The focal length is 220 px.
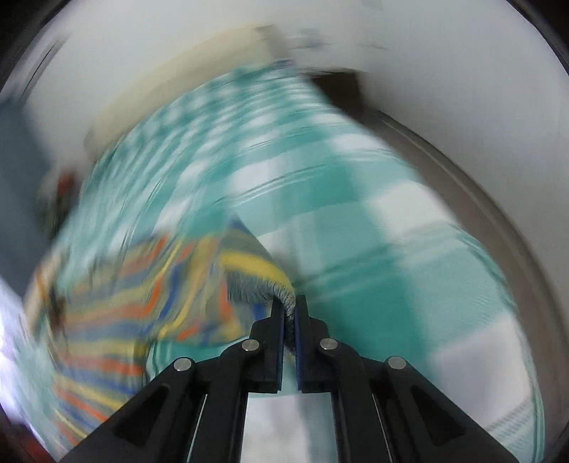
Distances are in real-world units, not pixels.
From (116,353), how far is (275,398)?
0.693ft

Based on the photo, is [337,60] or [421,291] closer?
[421,291]

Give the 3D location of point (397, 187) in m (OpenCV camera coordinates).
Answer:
(0.111, -0.056, 0.193)

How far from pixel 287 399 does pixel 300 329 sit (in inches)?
3.00

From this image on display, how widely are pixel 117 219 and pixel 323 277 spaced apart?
1.808ft

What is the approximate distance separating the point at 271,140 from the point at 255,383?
0.40 meters

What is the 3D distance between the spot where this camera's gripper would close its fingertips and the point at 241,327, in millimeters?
61

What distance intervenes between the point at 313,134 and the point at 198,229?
24.4cm

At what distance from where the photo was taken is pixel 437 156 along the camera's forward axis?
928mm

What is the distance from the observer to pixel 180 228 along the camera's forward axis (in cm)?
28.9

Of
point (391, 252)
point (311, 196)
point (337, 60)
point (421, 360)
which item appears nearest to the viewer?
point (421, 360)

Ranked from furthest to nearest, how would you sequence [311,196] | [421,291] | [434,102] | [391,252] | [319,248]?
[434,102] > [311,196] > [319,248] > [391,252] > [421,291]

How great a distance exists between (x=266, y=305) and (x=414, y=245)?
0.390ft

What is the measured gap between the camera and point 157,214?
0.36 m

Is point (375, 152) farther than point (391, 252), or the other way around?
point (375, 152)

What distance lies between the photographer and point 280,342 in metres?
0.08

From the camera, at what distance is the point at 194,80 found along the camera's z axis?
1.01 metres

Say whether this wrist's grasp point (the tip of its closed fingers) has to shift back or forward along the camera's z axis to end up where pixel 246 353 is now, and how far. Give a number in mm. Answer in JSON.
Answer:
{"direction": "back", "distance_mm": 57}

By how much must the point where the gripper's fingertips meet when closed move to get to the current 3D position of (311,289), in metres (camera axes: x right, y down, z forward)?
(0.018, -0.002, 0.035)

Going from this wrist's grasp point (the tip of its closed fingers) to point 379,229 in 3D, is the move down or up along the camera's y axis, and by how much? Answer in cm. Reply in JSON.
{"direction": "up", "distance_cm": 4.8}

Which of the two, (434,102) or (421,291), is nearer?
(421,291)

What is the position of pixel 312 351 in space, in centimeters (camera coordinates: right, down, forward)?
(1.0, 4.1, 7.6)

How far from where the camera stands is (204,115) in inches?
36.27

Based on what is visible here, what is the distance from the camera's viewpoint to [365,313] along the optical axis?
0.14 metres

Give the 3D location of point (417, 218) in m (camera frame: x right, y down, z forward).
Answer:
(0.111, -0.021, 0.161)

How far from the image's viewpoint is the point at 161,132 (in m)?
0.99

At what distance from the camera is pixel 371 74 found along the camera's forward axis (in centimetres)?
115.6
